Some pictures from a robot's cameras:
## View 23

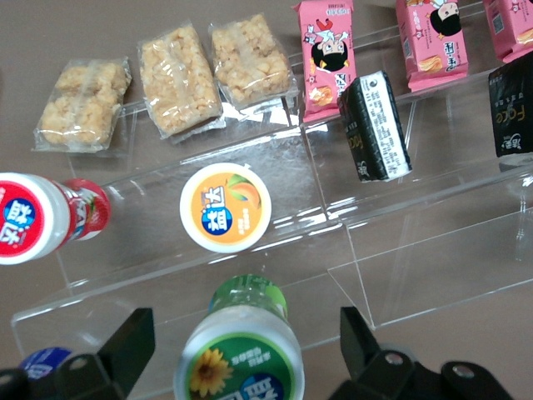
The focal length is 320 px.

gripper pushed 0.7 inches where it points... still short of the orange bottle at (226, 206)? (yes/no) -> yes
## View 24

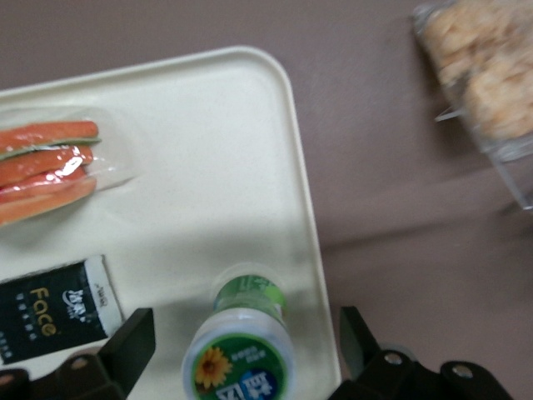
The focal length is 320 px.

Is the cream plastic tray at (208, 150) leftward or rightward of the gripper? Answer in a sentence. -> Aligning the TCP with the cream plastic tray at (208, 150) requires a shift to the left.
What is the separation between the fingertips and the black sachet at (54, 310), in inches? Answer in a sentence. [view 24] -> Measured from the fingertips, the black sachet at (54, 310) is 5 inches away.
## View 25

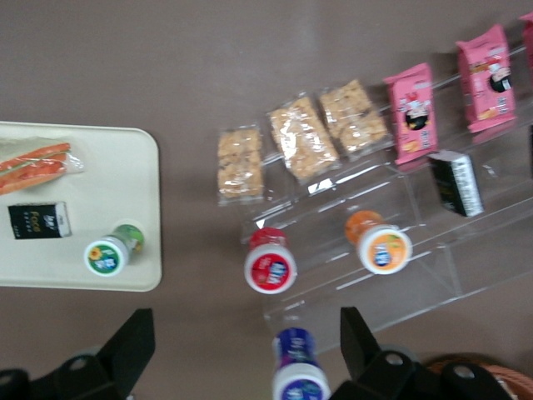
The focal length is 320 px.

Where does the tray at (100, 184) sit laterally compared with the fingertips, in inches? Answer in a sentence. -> Seen from the wrist camera, the tray at (100, 184) is offset from the fingertips by 10 inches left.
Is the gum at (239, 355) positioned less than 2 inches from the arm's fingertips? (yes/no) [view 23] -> yes
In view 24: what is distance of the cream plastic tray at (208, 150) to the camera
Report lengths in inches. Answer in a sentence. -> From the lens, the cream plastic tray at (208, 150) is about 9 inches away.
